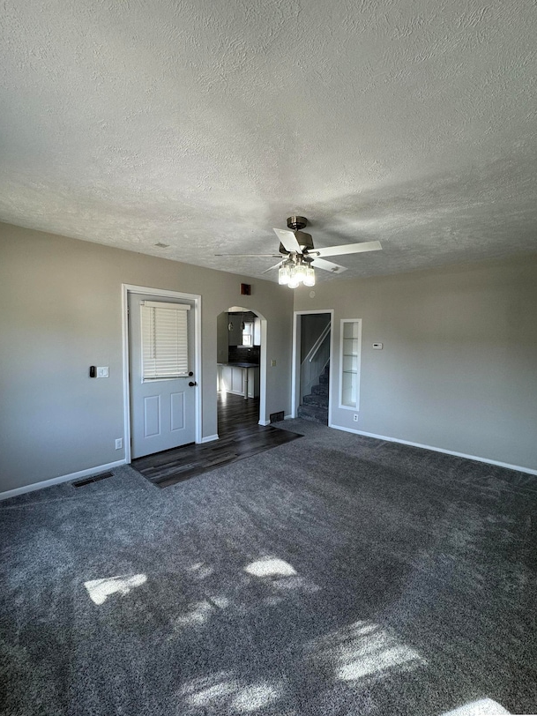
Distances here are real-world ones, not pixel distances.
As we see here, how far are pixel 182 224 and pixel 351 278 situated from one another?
3281mm

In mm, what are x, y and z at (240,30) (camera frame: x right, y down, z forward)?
(-98, -1146, 1076)

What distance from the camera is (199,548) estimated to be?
245 cm

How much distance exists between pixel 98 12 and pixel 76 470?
3897 millimetres

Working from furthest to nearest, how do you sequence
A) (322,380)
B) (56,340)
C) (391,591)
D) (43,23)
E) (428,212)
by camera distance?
(322,380), (56,340), (428,212), (391,591), (43,23)

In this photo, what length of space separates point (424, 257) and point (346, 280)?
5.28 ft

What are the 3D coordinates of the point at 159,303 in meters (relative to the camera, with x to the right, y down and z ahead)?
(-1.49, -0.74, 4.19)

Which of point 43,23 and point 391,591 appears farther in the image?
point 391,591

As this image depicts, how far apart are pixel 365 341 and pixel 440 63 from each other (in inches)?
170

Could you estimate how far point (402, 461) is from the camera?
4.22 m

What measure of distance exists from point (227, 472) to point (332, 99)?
144 inches

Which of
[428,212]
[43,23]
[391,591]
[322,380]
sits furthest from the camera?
[322,380]

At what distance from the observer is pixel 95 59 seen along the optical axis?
1.20 meters

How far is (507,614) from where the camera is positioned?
1859mm

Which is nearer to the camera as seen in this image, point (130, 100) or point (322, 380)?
point (130, 100)

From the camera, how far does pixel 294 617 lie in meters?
1.84

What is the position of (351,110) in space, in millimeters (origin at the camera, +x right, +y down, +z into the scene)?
(386, -1147, 1420)

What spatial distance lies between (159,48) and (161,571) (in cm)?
292

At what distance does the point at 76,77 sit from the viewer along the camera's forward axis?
4.20ft

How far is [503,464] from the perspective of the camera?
13.2 feet

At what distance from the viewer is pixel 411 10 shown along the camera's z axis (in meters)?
0.98

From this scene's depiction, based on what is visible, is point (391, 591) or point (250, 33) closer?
point (250, 33)

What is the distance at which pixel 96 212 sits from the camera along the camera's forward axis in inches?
105
